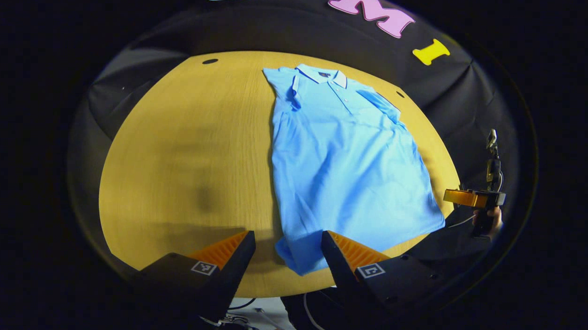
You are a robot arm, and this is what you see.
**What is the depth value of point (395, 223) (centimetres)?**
18.5 cm

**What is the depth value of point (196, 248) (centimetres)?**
11.9 cm

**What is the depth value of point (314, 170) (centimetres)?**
20.0 cm

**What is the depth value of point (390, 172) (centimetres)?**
23.2 cm

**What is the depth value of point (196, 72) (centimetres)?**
28.5 cm

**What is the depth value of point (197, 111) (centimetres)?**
21.3 cm

